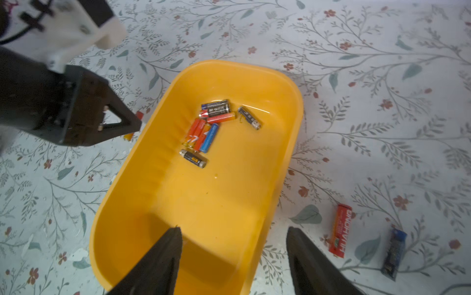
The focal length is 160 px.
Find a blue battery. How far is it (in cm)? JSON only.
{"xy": [205, 146], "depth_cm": 23.5}
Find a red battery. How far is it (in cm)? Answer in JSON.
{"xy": [341, 230], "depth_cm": 16.7}
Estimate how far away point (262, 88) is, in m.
0.214
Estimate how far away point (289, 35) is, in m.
0.292
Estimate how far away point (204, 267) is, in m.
0.190
